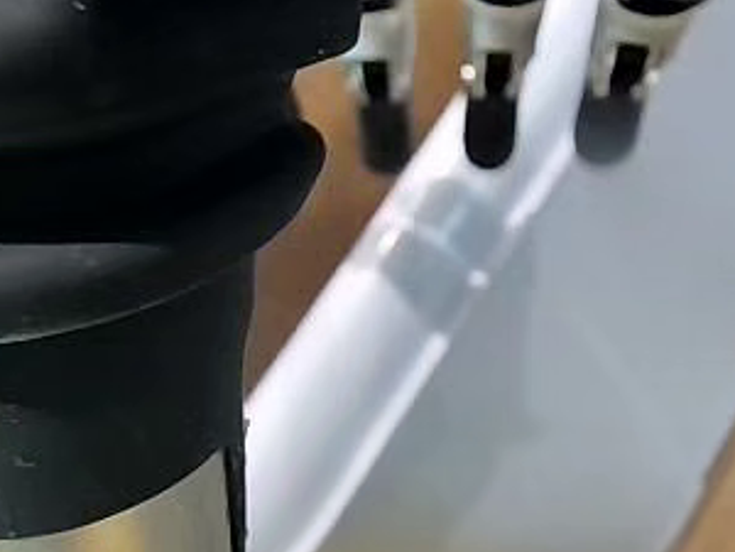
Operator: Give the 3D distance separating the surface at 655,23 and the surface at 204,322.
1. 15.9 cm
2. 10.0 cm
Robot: 2
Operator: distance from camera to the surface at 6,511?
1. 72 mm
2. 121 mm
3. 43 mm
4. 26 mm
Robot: 1
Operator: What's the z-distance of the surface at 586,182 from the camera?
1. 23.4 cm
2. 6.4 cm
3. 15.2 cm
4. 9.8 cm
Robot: 1
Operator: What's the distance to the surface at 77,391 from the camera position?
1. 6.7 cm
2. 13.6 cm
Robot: 1
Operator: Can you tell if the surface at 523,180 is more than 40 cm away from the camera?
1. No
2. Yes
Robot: 1
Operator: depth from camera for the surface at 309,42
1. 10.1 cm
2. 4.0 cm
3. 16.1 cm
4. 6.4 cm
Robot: 4
